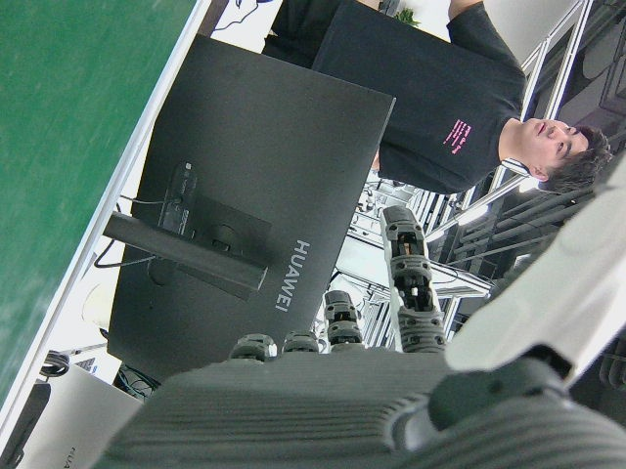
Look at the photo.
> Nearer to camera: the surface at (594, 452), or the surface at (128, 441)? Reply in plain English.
The surface at (594, 452) is closest.
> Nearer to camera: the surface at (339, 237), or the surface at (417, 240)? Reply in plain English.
The surface at (417, 240) is closest.
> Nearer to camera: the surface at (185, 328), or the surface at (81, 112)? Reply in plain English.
The surface at (81, 112) is closest.
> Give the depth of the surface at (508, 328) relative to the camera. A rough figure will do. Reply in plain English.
Maybe 7 cm.
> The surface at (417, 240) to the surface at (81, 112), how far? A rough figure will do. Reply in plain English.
I'd say 16 cm.
